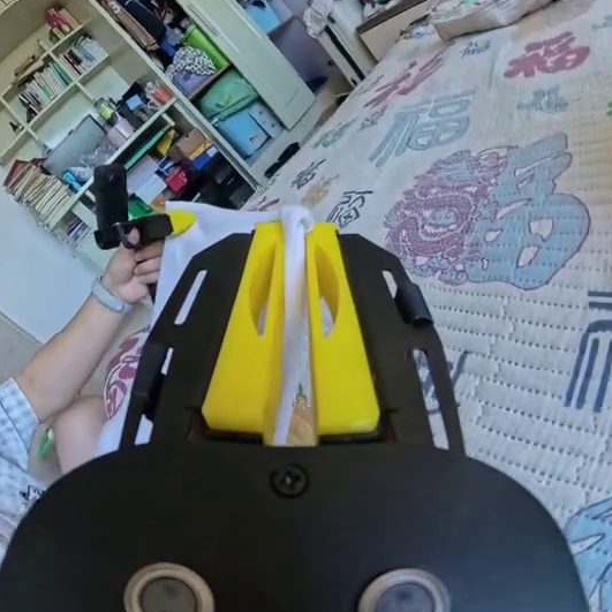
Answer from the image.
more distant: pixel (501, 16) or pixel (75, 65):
pixel (75, 65)
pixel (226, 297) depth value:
0.086 meters
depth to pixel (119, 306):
0.410 meters
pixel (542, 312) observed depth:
0.167 meters
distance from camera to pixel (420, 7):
0.974 meters
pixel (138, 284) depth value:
0.387 meters
